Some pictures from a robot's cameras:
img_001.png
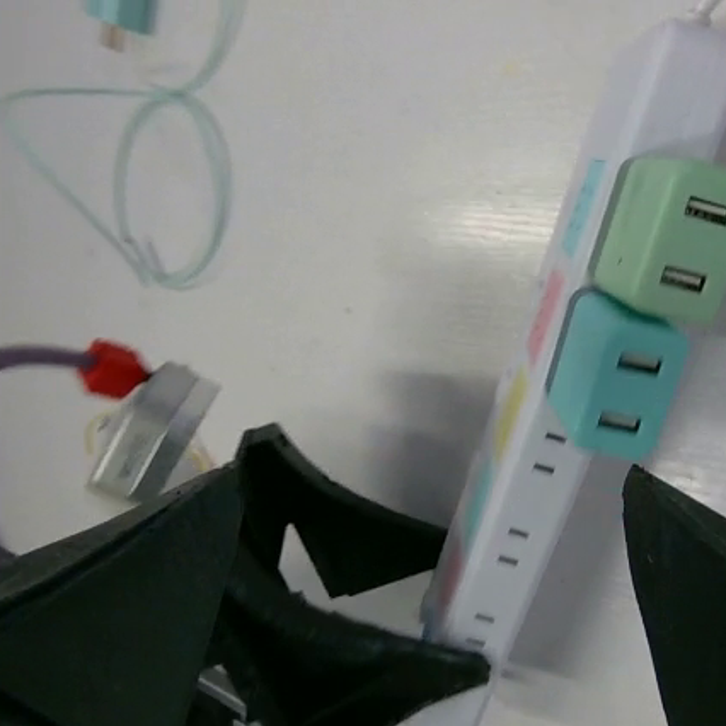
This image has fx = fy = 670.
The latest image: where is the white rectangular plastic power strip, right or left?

Right

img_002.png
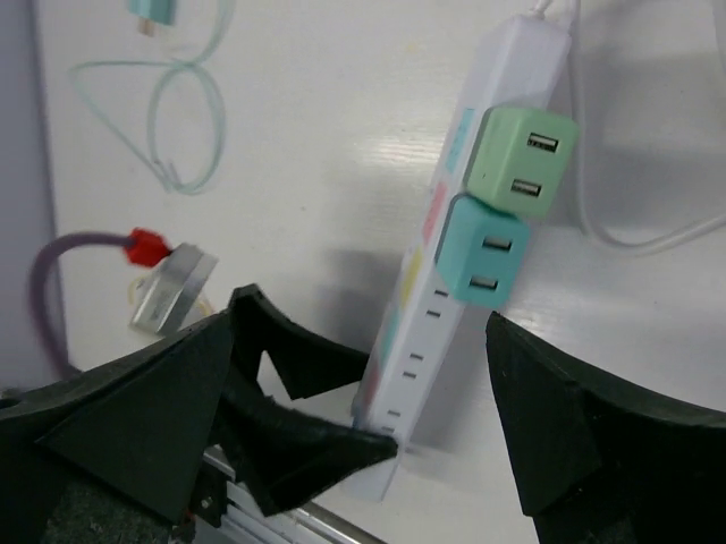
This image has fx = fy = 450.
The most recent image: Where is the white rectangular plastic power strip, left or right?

Right

